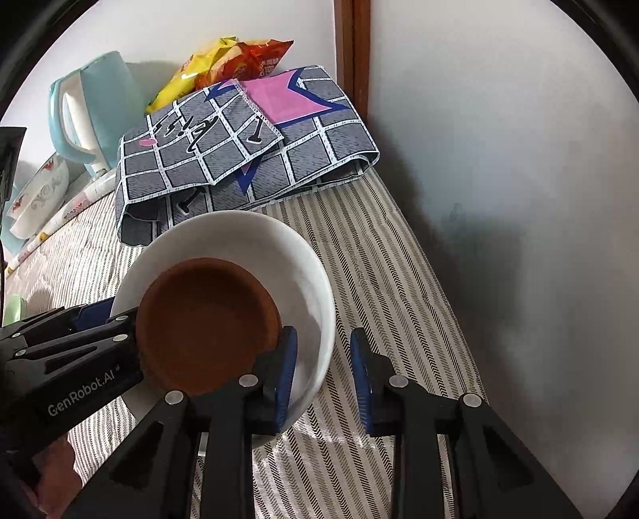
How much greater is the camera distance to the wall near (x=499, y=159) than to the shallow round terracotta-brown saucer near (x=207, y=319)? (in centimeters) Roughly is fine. ~8 cm
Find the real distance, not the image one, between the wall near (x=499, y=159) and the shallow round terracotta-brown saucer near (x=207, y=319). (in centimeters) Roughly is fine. ~28 cm
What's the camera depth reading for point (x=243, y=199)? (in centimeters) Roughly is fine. ~20 cm
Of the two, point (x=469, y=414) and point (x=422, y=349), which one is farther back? point (x=422, y=349)
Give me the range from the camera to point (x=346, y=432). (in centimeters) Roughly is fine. ~12 cm
